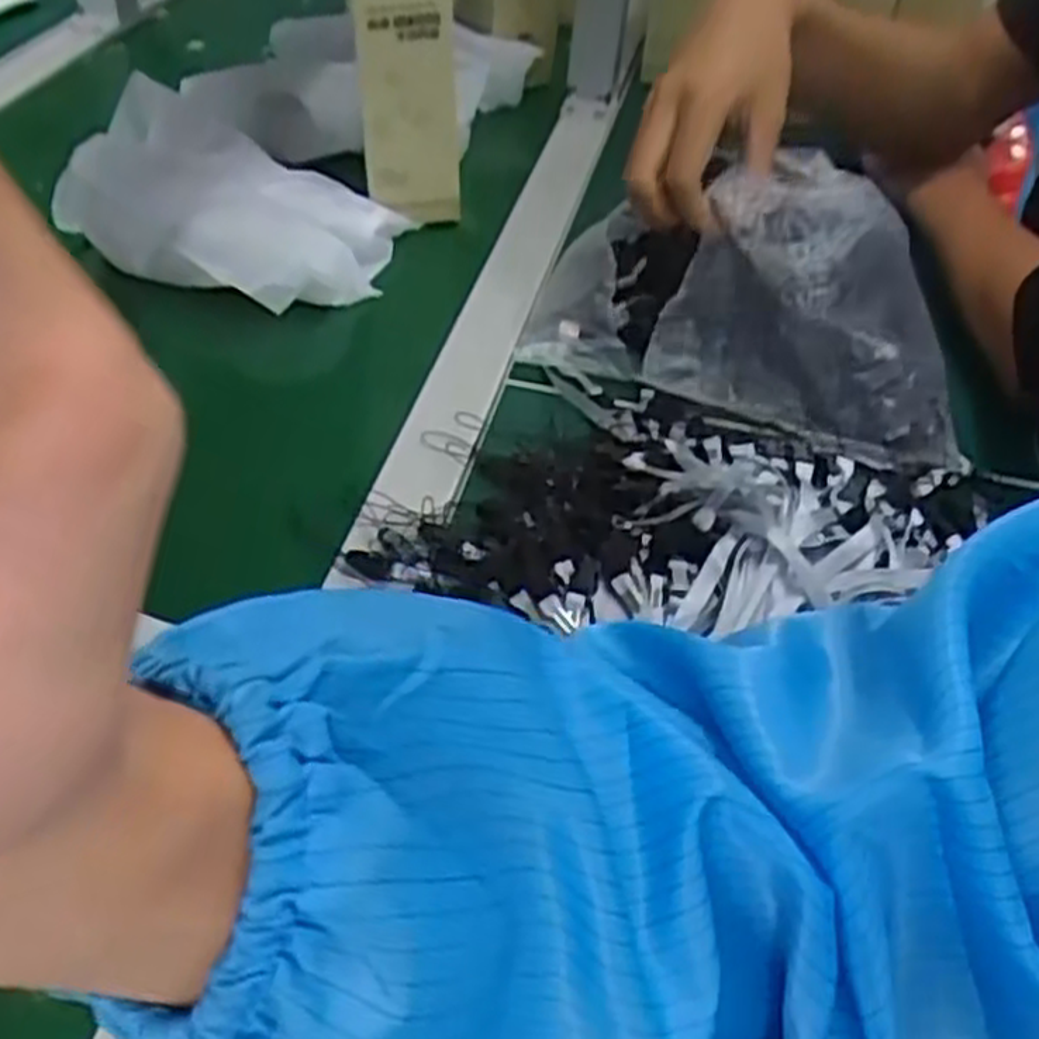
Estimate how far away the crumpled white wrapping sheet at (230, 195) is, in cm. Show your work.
Edges: (86, 139), (372, 297)
True span ~ 19.9 cm
Span in the image = sqrt((372 - 86)**2 + (297 - 139)**2) = 327 px
Focal length ~ 1030 px
Distance from the camera = focal length * true span / span in the image = 1030 * 19.9 / 327 = 62.7 cm
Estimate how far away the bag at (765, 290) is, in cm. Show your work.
Edges: (518, 340), (962, 464)
True span ~ 24.9 cm
Span in the image = sqrt((962 - 518)**2 + (464 - 340)**2) = 461 px
Distance from the camera = focal length * true span / span in the image = 1030 * 24.9 / 461 = 55.6 cm
